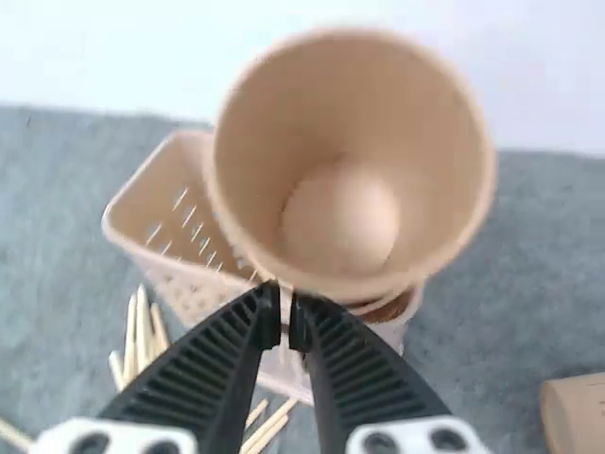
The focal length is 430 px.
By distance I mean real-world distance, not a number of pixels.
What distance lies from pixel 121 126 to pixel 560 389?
0.489m

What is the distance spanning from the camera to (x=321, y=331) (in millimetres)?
112

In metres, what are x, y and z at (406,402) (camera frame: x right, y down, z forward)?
(0.019, 0.035, 0.086)

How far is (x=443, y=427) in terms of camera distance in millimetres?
78

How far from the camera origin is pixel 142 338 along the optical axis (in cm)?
33.3

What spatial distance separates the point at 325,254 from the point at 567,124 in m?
0.336

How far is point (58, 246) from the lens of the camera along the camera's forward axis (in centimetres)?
40.3

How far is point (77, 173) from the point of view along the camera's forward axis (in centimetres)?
45.9

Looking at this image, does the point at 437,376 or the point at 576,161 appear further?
the point at 576,161

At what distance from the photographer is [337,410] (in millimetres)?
86

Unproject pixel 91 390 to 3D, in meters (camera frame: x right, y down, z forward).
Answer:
(-0.165, 0.121, 0.320)

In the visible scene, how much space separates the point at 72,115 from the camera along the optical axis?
0.514 metres

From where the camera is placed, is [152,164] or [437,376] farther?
[437,376]

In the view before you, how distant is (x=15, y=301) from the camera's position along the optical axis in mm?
368

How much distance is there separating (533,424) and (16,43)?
0.597m

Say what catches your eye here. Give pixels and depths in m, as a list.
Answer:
- nested cup [354,170]: 0.173 m

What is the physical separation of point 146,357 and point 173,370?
26.2 centimetres

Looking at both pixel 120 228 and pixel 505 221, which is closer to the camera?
pixel 120 228
